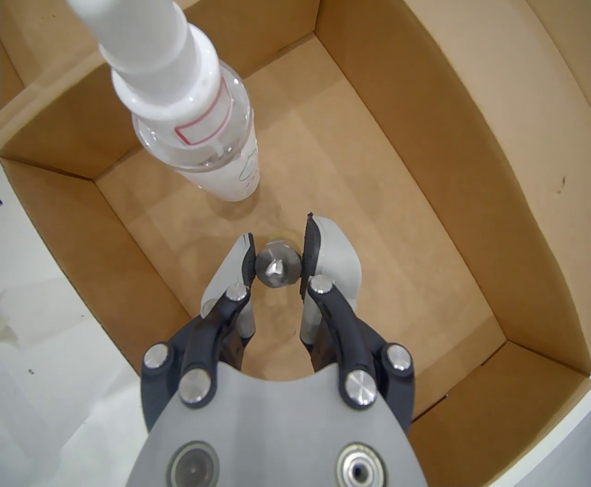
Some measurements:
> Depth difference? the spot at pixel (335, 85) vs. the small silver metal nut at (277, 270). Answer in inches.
2.0 in
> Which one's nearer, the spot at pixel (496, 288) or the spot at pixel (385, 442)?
the spot at pixel (385, 442)
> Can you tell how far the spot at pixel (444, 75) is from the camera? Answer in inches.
4.3 in
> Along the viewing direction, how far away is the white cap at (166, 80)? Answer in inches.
1.8 in
